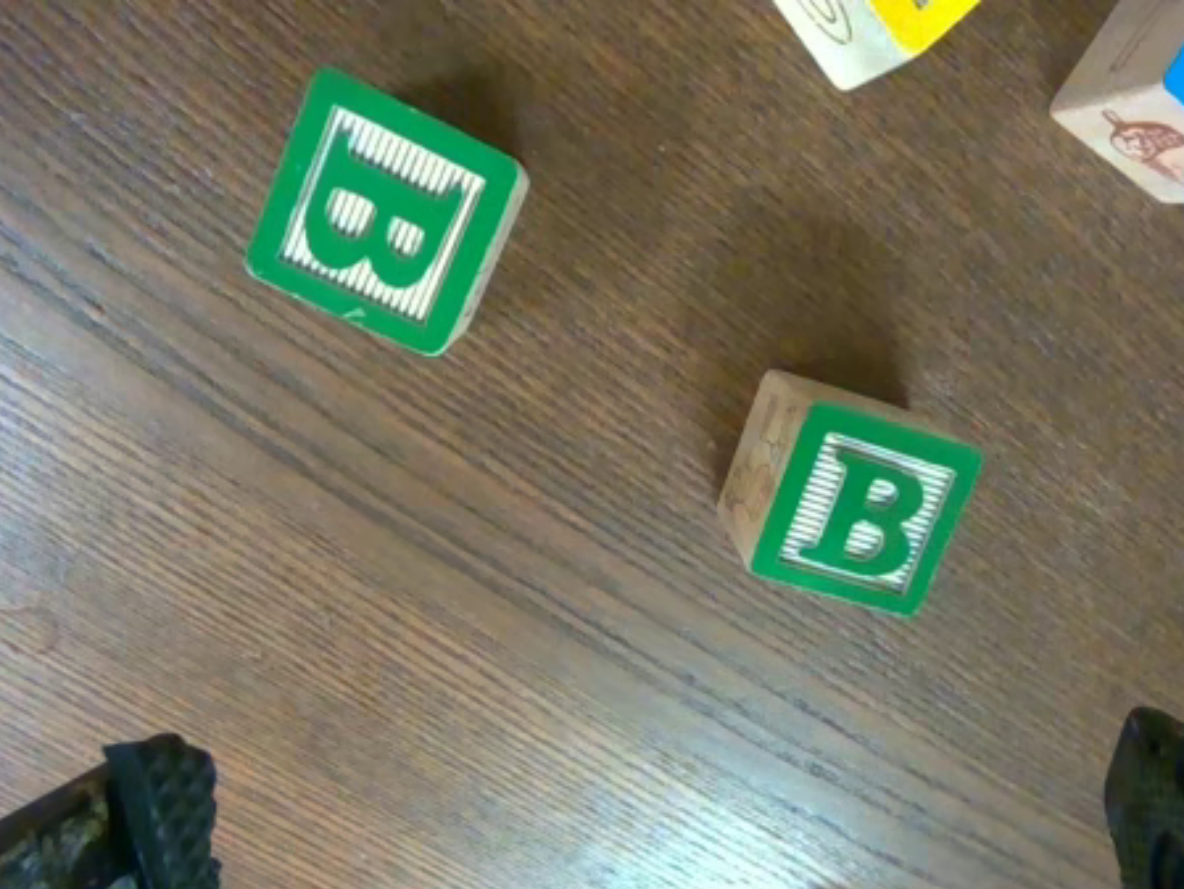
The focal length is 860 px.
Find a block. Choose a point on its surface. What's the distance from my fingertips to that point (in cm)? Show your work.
Where the fingertips would meet: pixel (627, 779), depth ≈ 9.5 cm
Block: pixel (396, 196), depth ≈ 11.8 cm
Ahead = object depth − fingertip depth = 11.8 − 9.5 = 2.3 cm
Right of the fingertips ≈ -3.2 cm
Down from the fingertips ≈ -7.2 cm
Straight-line distance = √(ahead² + right² + down²) = √(2.3² + (-3.2)² + (-7.2)²) = 8.2 cm
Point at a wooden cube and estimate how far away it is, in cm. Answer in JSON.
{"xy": [863, 38], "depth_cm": 12.6}
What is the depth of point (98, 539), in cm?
15.9
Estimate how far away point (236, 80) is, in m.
0.139
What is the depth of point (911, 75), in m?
0.146
